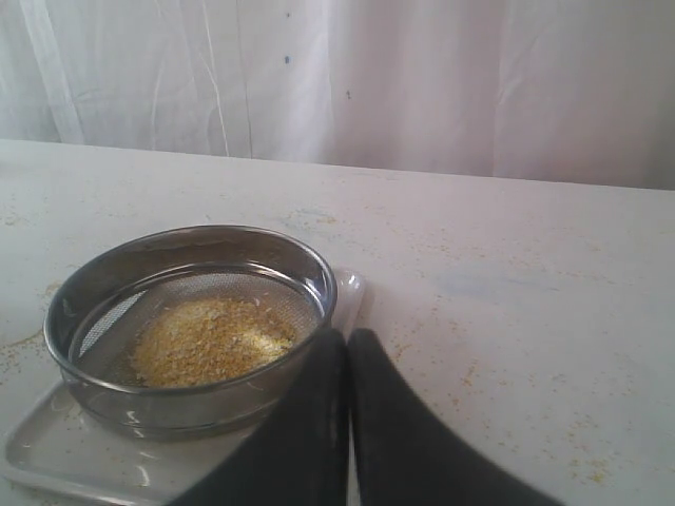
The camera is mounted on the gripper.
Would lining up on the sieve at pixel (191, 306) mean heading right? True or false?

False

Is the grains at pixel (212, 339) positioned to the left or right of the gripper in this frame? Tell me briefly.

Confirmed: left.

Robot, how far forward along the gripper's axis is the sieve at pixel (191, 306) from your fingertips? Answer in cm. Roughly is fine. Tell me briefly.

Looks like 29 centimetres.

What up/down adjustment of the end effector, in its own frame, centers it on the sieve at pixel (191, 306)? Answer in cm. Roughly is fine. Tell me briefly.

Shift 14 centimetres down.

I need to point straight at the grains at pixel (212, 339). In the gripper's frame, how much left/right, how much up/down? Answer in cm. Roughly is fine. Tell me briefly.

You'd move 9 centimetres to the left and 14 centimetres down.

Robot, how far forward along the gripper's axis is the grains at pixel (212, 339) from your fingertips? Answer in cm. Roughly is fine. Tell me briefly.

About 23 centimetres.

